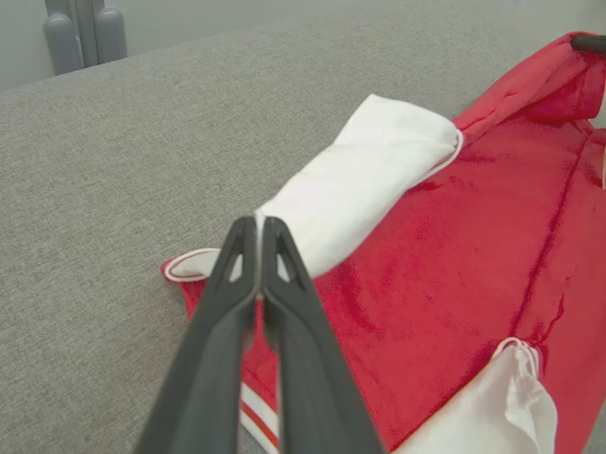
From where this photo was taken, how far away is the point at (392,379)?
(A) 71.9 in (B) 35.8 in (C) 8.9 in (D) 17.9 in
C
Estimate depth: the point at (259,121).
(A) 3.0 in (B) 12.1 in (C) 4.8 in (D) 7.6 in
B
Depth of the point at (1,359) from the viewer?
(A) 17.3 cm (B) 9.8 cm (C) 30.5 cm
A
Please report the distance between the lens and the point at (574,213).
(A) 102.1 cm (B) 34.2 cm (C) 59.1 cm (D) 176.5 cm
B
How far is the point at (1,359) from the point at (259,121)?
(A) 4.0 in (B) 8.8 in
B
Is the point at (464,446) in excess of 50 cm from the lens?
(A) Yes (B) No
B
